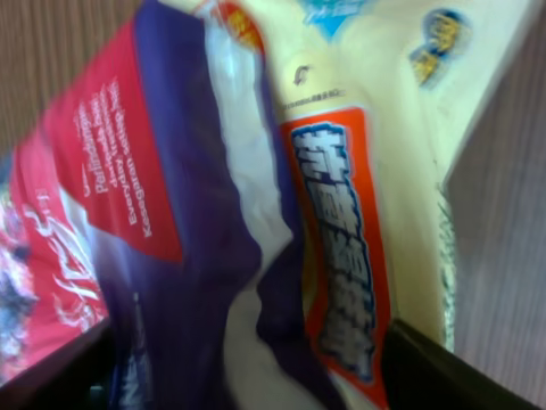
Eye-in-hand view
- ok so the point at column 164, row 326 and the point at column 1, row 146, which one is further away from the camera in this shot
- The point at column 1, row 146.
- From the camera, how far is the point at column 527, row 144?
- 138 mm.
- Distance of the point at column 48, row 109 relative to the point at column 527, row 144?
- 225 mm.
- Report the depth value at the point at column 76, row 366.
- 68 mm.
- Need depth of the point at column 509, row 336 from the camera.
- 155 mm.
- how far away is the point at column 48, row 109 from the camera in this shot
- 195 mm.
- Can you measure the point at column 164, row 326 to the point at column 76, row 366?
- 25 mm.
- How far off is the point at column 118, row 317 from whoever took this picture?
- 90 mm.
